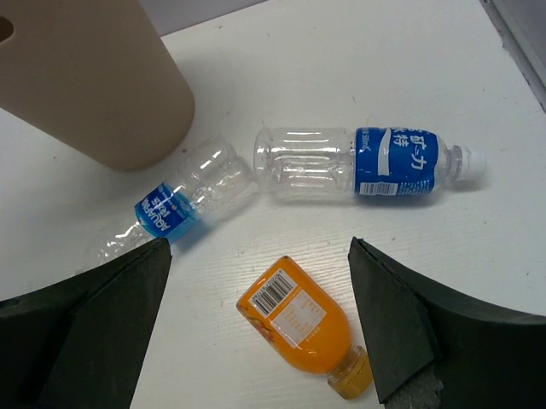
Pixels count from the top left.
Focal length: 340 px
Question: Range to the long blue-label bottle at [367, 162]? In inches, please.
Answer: 11.5 in

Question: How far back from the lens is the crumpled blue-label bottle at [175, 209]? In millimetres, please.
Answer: 332 mm

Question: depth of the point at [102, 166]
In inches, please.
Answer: 17.5 in

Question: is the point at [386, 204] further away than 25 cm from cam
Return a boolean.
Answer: True

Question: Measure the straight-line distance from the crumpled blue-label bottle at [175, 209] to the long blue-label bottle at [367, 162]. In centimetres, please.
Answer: 18.8 cm

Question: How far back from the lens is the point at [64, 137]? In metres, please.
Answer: 0.347 m

